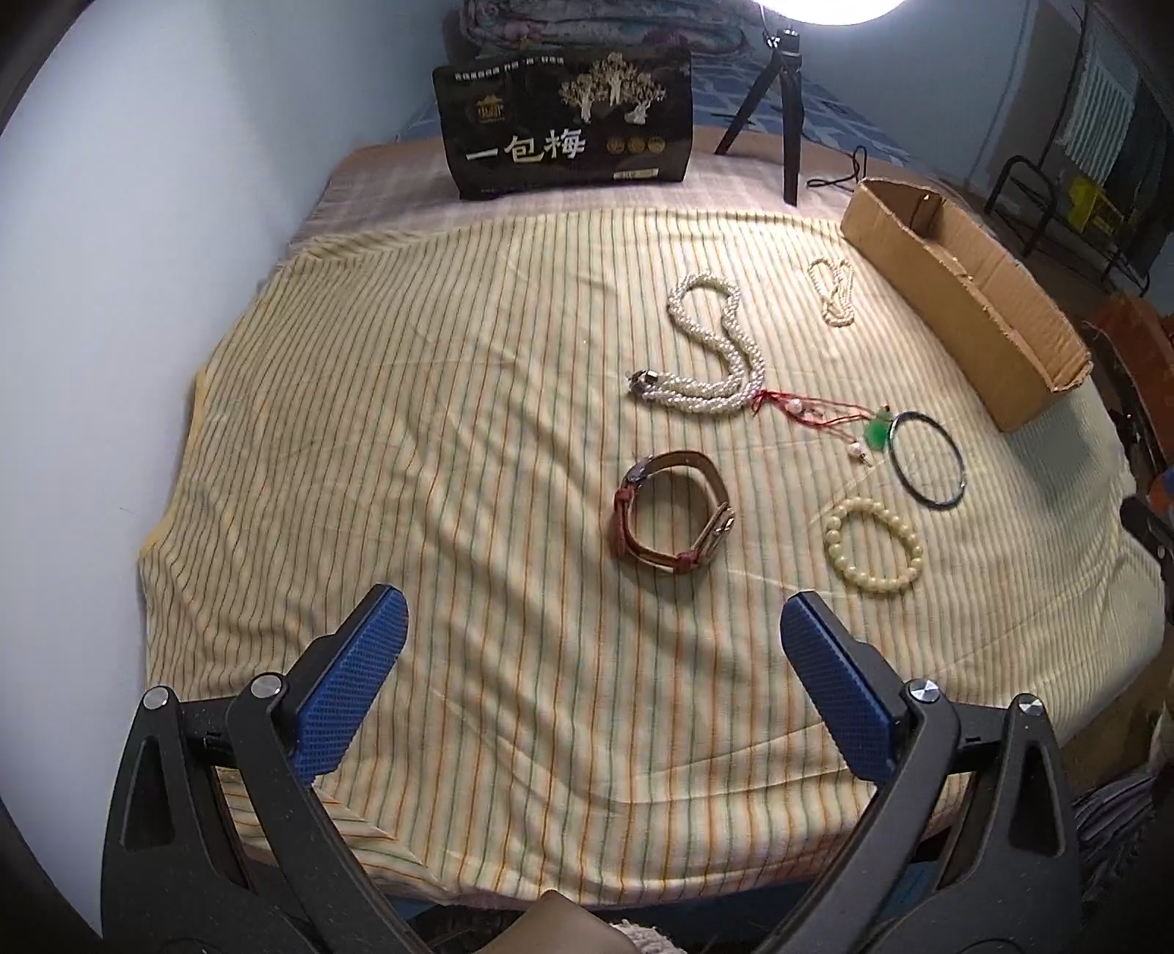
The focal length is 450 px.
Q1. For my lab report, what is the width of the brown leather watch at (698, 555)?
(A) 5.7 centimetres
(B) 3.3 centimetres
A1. (A) 5.7 centimetres

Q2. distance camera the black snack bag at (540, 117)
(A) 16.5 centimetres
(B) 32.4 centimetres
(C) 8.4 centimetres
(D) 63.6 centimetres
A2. (B) 32.4 centimetres

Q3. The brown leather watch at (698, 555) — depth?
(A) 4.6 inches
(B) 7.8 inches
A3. (B) 7.8 inches

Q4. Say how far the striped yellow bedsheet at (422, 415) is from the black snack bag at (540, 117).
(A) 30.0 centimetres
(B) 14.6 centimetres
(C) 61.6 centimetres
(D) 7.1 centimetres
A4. (A) 30.0 centimetres

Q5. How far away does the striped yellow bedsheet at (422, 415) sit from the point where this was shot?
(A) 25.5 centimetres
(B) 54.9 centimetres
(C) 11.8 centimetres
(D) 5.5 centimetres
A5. (A) 25.5 centimetres

